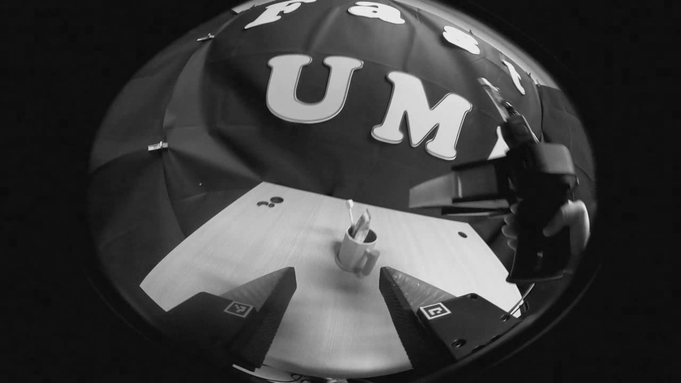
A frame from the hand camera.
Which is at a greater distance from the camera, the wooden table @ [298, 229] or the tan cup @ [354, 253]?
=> The wooden table is the more distant one.
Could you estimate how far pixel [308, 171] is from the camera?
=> Estimated at 26.6 in.
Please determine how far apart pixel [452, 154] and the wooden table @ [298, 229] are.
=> 25.5 in
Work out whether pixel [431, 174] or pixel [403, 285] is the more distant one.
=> Pixel [431, 174] is further away.
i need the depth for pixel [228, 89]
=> The depth is 17.2 in.
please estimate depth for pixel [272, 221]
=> About 19.9 in from the camera.
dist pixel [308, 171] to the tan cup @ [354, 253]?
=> It's about 17.5 in.
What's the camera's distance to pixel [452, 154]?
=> Depth: 21.6 in.
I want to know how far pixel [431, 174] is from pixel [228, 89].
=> It comes to 36.3 in.
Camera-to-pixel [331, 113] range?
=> Close to 20.4 in.
